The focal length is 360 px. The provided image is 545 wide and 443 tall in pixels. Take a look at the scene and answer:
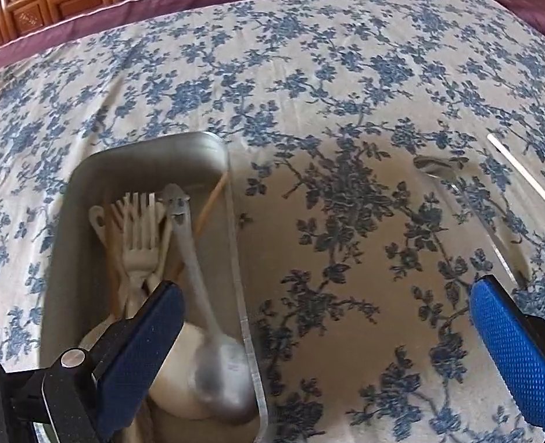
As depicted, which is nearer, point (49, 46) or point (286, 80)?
point (286, 80)

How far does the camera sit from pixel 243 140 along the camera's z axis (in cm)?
31.4

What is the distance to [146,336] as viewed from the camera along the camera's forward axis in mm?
93

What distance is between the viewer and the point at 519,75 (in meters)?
0.351

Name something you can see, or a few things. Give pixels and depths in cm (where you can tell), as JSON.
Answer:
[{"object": "metal tray", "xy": [229, 251]}, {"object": "metal spoon", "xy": [469, 204], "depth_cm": 24.8}]

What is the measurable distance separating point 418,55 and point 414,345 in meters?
0.353

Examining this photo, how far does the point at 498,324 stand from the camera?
0.086 meters

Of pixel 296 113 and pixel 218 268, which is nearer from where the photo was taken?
pixel 218 268

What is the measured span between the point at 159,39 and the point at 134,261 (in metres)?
0.382

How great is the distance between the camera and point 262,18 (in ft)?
1.556

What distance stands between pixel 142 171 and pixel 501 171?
0.978ft

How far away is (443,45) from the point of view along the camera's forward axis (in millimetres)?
397

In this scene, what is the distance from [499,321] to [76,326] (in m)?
0.227

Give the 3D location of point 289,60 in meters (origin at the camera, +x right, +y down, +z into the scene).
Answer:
(0.016, -0.189, 0.392)

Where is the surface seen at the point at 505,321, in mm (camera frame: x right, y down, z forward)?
(64, 30, 82)

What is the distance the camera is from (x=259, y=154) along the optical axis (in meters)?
0.300

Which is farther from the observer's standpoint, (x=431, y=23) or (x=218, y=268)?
(x=431, y=23)

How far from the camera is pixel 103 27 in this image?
0.826 meters
